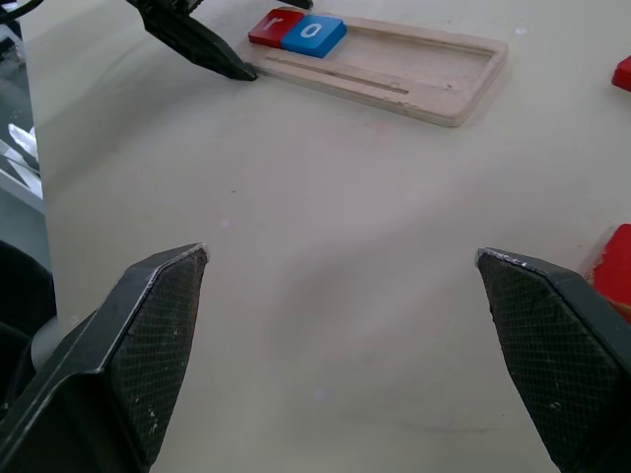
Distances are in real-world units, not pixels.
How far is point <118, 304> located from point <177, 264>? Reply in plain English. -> Roughly 1.7 centimetres.
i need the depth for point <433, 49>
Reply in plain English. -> The camera is 21.6 centimetres from point <433, 49>.
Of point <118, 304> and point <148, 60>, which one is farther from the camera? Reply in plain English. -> Point <148, 60> is further away.
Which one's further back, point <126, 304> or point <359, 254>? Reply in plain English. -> Point <359, 254> is deeper.
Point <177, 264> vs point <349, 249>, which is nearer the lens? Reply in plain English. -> It's point <177, 264>.
